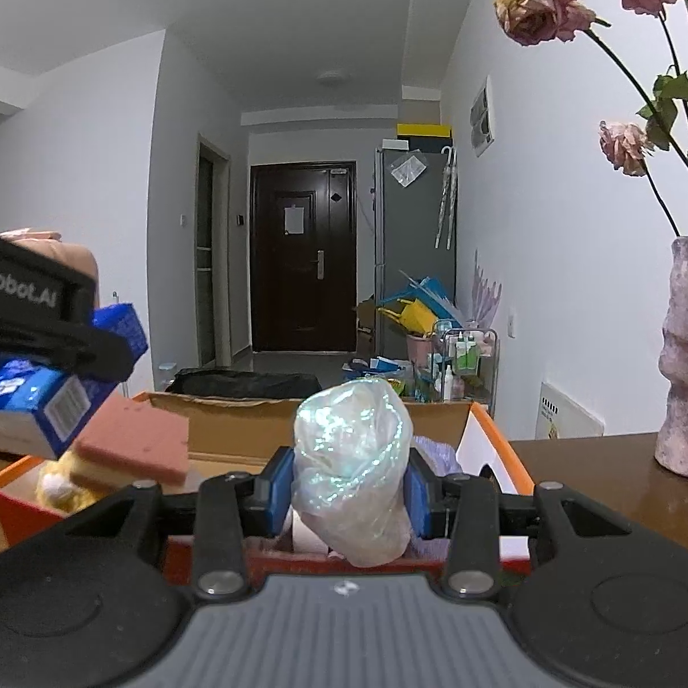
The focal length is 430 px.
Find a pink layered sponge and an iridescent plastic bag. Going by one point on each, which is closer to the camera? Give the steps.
Pink layered sponge: at (132, 441), depth ≈ 23.2 cm
Iridescent plastic bag: at (354, 430), depth ≈ 12.7 cm
Compare the depths: 12.7 < 23.2
Closer: iridescent plastic bag
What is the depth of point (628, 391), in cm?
81.3
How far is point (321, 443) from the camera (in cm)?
12.6
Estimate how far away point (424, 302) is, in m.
2.508
